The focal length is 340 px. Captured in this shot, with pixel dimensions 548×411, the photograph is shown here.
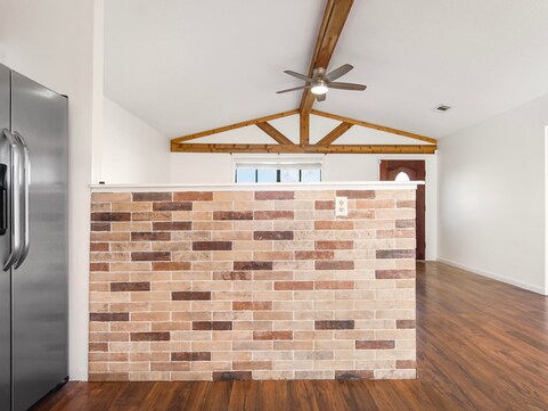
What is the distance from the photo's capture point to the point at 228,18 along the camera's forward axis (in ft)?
10.6

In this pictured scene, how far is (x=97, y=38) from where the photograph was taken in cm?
199

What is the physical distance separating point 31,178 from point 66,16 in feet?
3.28

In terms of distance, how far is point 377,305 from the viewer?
6.36 ft

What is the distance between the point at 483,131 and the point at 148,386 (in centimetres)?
562

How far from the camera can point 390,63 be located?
4.13m

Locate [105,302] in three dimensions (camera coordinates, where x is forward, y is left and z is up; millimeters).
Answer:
(1938, 959, -550)

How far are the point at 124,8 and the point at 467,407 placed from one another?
3651mm

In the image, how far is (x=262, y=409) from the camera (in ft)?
5.46

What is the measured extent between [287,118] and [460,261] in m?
4.17

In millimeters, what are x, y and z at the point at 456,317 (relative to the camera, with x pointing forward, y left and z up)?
(3144, -1691, -1035)

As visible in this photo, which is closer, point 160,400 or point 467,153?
point 160,400

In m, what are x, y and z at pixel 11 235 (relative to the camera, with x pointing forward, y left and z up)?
(1.50, 1.15, -0.13)

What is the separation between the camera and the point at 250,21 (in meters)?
3.30

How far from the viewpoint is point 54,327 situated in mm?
1801

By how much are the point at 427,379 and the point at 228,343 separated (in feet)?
3.84

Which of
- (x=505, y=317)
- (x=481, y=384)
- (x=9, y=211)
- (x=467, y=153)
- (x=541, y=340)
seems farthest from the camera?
(x=467, y=153)

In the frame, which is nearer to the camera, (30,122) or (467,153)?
(30,122)

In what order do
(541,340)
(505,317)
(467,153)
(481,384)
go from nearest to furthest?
(481,384)
(541,340)
(505,317)
(467,153)

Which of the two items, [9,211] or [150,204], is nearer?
[9,211]

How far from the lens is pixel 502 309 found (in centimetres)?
341

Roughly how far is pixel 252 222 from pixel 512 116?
4491mm

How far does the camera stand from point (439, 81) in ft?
14.3
